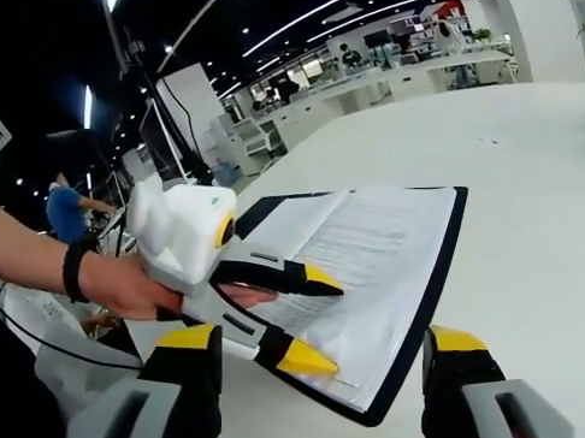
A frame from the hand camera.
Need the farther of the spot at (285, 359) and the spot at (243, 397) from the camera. spot at (243, 397)
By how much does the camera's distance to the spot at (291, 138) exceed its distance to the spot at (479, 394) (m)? 2.908
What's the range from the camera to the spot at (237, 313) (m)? 0.184
